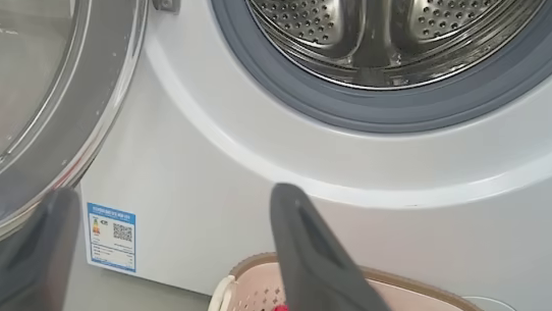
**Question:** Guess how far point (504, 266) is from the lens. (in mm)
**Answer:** 603mm

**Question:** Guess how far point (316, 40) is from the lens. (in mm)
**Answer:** 902mm

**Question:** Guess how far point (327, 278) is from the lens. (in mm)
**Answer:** 77mm

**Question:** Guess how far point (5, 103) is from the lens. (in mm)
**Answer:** 327mm

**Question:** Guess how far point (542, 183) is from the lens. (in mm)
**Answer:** 542mm

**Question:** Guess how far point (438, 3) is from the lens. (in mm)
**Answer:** 821mm

